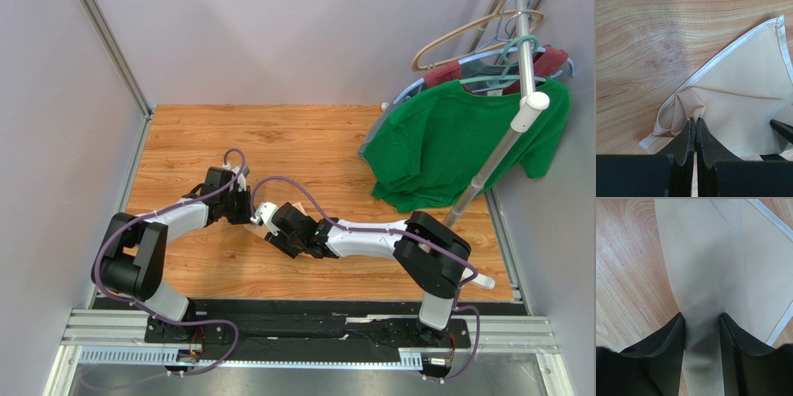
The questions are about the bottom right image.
sideways move needed to align with the napkin at (x=726, y=252)? Answer in centimeters.
2.1 cm right.
The napkin at (x=726, y=252) — how far ahead of the fingertips along the approach axis? Answer in centimeters.
4.0 cm.
